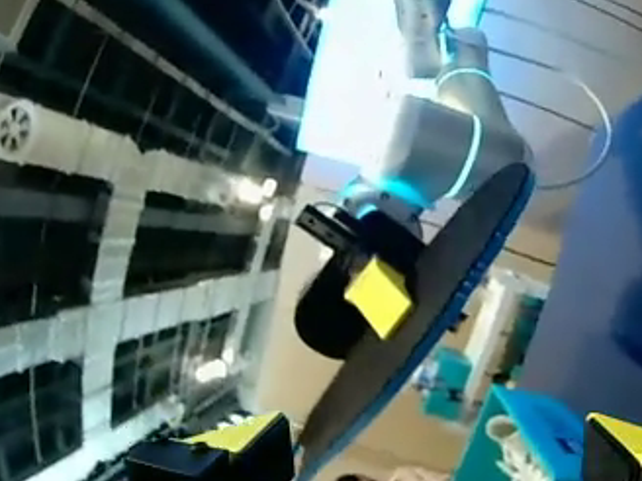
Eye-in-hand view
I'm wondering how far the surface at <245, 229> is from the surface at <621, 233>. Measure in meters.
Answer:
5.75 meters.
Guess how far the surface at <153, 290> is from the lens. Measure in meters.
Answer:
4.77 meters.
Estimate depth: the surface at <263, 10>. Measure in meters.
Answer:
4.78 meters.
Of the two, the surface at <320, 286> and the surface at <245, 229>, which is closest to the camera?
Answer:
The surface at <320, 286>.
